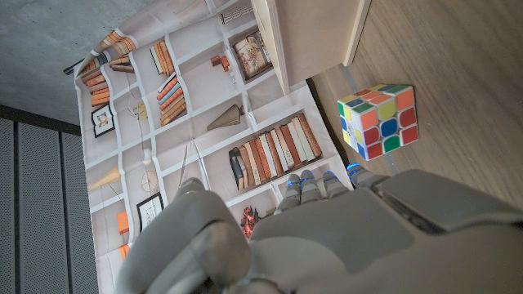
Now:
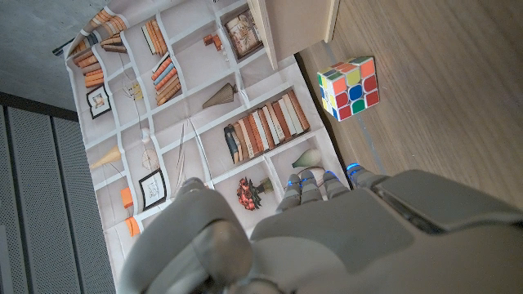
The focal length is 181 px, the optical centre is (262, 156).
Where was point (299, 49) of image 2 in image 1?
[314, 73]
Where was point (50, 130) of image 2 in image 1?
[57, 145]
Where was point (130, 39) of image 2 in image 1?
[138, 59]
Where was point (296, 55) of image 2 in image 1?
[308, 78]
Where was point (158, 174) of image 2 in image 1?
[157, 198]
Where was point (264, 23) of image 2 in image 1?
[276, 45]
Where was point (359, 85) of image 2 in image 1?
[393, 119]
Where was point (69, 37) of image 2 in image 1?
[82, 57]
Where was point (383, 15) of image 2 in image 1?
[433, 37]
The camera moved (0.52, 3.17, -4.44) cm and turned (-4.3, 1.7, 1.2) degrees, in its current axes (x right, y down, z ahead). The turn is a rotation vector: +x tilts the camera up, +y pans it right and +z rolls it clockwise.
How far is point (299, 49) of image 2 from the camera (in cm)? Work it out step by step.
Same point in image 1: (314, 73)
Lens distortion: small, but non-square pixels can throw off triangulation
Depth by eye ≈ 31.3 cm
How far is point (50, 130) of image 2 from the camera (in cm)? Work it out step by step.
Same point in image 1: (57, 145)
Lens distortion: small
With the camera's turn undone = (57, 145) rotated by (4.3, -1.7, -1.2) degrees = (43, 135)
Shift in x = 43 − 50 = -7 px, too small to triangulate
Depth by eye ≈ 118.3 cm
